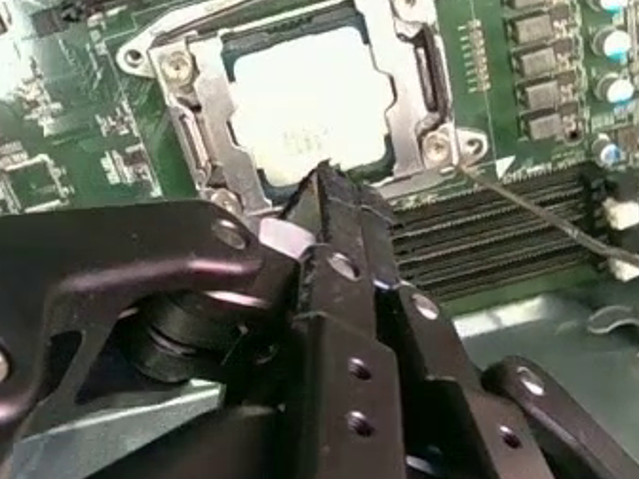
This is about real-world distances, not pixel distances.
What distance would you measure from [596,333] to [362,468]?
0.202 m

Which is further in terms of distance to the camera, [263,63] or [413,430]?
[263,63]

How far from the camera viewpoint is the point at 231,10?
21.7cm

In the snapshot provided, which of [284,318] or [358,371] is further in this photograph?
[284,318]

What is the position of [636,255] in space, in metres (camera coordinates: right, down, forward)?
(0.103, 0.005, 0.249)

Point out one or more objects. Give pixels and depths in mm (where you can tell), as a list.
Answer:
- cpu cover (196, 118): 228 mm
- thin wire lever (588, 242)

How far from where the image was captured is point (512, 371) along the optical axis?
0.395 feet

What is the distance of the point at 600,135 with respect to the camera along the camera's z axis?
0.248 meters

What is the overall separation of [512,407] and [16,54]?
183 millimetres

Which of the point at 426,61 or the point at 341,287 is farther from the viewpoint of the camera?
the point at 426,61

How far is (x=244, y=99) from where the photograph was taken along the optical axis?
0.224 m

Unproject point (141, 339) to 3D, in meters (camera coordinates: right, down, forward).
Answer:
(-0.025, 0.014, 0.106)

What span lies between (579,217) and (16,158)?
0.185 metres

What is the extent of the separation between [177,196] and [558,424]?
164 millimetres

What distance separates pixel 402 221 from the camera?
0.831ft

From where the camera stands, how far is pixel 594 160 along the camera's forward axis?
0.249 m

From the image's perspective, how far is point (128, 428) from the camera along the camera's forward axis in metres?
0.268

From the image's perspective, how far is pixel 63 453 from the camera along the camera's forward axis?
0.263 m
